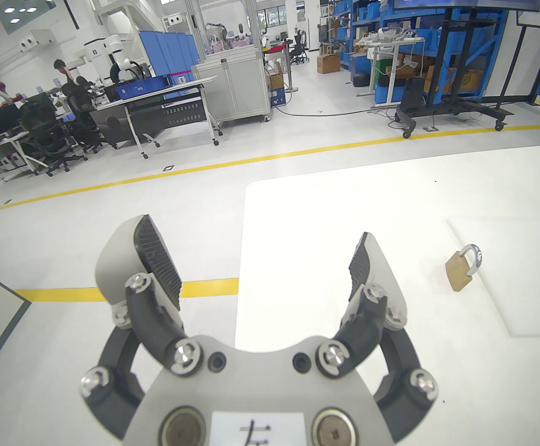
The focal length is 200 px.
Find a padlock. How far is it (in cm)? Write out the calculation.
Location: (461, 271)
Endpoints: (452, 256), (472, 275)
Apparent size = √((472 - 452)² + (275 - 256)²) = 28 px
Physical size ≈ 3.4 cm
Depth = focal length · physical size / apparent size = 200 · 3.4 / 28 = 24.3 cm
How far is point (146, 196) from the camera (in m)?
1.974
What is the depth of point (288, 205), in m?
0.427
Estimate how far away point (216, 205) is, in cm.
167.3
